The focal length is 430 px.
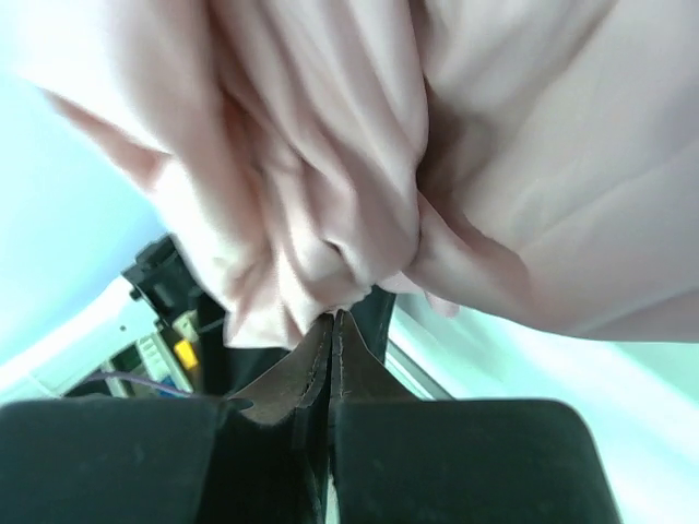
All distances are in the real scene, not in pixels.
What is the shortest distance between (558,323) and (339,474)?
0.130 metres

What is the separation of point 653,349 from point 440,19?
117 mm

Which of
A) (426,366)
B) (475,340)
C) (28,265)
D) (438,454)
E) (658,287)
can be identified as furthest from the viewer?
(28,265)

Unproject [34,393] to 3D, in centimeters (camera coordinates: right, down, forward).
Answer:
(-32.9, 13.3, 44.3)

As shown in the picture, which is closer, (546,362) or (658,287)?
(658,287)

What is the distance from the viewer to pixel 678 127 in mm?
95

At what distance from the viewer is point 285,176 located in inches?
5.30

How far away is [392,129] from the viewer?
0.412 feet

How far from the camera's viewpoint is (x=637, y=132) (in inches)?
4.03

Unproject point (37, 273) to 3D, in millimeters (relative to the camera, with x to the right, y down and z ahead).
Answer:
(-535, 14, 727)

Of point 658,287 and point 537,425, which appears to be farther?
point 658,287

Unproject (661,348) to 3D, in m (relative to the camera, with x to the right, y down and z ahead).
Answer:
(0.096, 0.026, 0.132)

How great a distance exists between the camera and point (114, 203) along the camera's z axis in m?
0.746

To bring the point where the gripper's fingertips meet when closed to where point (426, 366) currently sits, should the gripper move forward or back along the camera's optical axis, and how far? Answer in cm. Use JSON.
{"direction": "forward", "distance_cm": 16.0}

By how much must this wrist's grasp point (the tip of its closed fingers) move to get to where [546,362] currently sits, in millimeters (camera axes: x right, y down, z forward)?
(88, 23, 34)

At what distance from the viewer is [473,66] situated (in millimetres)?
119

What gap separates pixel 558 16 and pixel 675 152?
0.041 meters

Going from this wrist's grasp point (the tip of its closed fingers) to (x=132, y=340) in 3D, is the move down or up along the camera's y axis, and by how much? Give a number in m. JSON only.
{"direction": "down", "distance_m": 0.068}

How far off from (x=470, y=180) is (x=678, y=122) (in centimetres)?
6.4

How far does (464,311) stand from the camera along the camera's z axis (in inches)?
8.52

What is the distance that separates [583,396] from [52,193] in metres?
0.774

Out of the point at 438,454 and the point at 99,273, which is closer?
the point at 438,454

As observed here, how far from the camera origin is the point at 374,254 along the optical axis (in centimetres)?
14.1

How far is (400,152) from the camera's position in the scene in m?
0.128

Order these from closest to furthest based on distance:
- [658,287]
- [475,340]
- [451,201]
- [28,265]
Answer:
1. [658,287]
2. [451,201]
3. [475,340]
4. [28,265]

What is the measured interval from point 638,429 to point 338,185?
143 millimetres

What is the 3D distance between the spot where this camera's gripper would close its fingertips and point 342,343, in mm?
38
